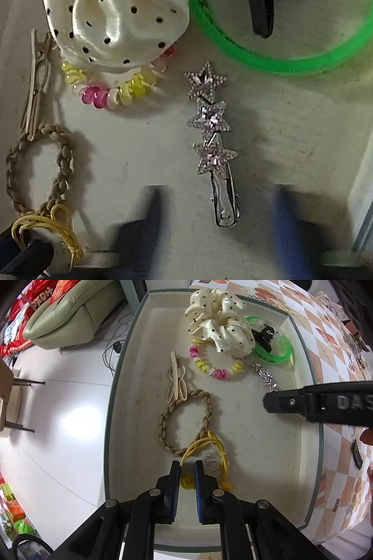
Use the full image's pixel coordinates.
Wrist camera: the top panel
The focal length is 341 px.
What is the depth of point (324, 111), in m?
0.126
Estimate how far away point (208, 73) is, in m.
0.135
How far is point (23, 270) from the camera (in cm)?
13.5
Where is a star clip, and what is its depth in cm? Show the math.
Position in the image: (211, 126)
Opposite edges: (201, 67), (226, 227)
Span in pixels = √((226 - 201)² + (227 - 67)²) = 162 px
Real span ≈ 6.6 cm
Depth = focal length × real span / span in pixels = 341 × 6.6 / 162 = 13.9 cm
